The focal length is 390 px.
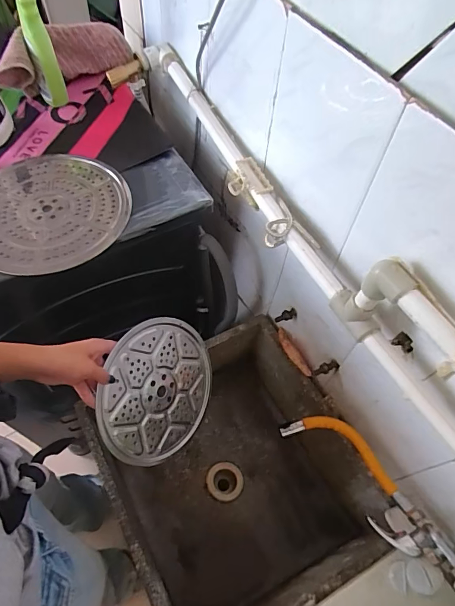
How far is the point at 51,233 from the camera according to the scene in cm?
63.1

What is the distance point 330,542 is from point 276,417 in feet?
0.91

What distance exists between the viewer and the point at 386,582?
0.59 meters

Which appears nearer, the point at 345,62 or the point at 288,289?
the point at 345,62

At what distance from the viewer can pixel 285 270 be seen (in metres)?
0.78

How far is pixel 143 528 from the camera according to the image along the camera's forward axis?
2.650ft

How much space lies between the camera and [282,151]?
60.9 cm

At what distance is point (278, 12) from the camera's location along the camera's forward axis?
489mm

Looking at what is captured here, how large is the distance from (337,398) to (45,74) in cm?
83.0

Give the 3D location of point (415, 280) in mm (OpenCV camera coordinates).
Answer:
(199, -22, 445)

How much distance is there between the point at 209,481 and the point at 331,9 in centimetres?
83.4

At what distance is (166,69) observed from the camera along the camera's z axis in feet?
2.45

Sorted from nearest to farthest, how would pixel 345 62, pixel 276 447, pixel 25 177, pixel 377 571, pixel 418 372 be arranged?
pixel 345 62, pixel 418 372, pixel 377 571, pixel 25 177, pixel 276 447

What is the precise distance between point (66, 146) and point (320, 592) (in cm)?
87.8

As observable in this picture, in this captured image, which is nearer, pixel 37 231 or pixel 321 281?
pixel 321 281

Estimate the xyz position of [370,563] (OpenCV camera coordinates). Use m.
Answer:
(0.222, 0.413, 0.623)

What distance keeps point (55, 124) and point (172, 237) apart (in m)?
0.34

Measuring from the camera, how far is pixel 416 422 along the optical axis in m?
0.58

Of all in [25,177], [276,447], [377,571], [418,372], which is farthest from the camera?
[276,447]

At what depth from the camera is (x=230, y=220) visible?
33.15 inches

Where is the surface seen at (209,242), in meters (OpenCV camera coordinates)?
(-0.039, -0.113, 0.769)

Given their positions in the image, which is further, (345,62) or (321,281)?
(321,281)

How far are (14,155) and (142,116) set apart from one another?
0.27 metres
